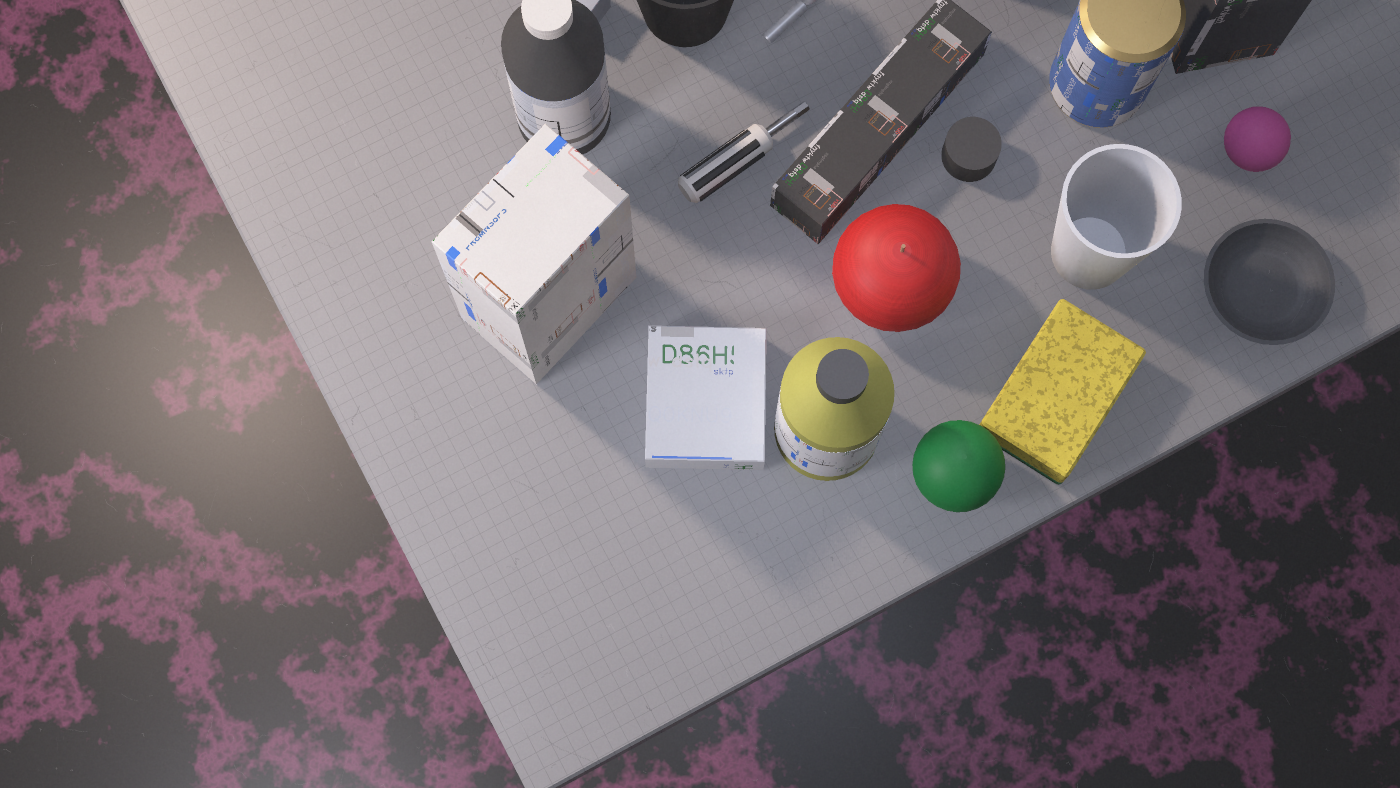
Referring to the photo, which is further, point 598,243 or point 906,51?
point 906,51

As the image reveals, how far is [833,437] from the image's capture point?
1265 mm

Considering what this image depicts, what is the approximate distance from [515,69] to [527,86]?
13 mm

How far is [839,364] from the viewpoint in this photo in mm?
1235

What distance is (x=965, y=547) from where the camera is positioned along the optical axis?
1.36m

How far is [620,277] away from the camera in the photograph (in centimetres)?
136.4

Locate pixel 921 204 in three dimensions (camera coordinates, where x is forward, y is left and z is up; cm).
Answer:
(141.4, -14.7, 12.6)

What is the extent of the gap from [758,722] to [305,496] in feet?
1.70

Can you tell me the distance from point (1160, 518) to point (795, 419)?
101.1cm

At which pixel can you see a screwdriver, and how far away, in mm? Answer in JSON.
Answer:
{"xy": [733, 157], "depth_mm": 1397}

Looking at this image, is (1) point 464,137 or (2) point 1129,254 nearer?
(2) point 1129,254

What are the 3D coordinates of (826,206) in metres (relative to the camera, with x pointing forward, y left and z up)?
(1.370, -0.081, 0.121)

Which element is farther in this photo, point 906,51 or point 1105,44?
point 906,51

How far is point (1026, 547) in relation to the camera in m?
2.18

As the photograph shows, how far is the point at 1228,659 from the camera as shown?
2.15 metres

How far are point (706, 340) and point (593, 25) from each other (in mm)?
212

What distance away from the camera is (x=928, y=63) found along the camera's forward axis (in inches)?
54.84

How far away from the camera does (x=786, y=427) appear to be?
4.251ft
